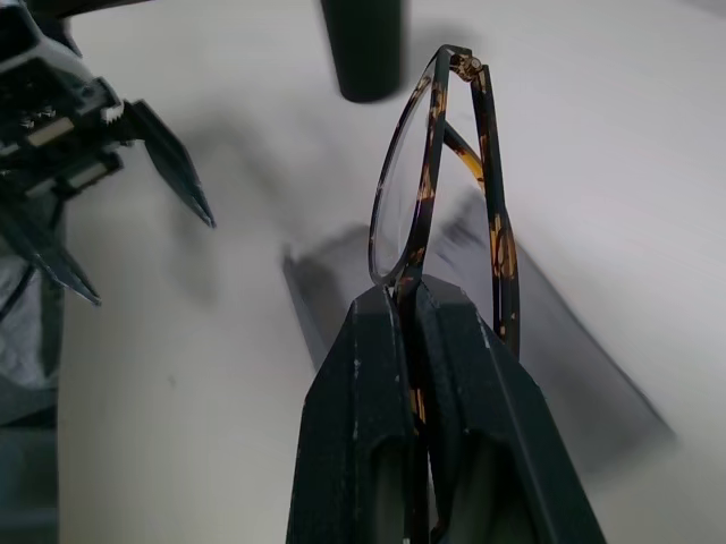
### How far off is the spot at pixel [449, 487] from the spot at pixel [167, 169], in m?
I get 0.220 m.

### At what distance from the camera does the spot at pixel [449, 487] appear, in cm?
I'd say 6.1 cm.

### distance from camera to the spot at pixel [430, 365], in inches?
Roughly 2.7 in from the viewpoint.

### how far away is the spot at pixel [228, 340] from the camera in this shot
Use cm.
It's 24.4 cm away.

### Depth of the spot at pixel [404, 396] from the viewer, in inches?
Somewhere near 2.4 in.

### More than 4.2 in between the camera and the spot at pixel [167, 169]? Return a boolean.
True

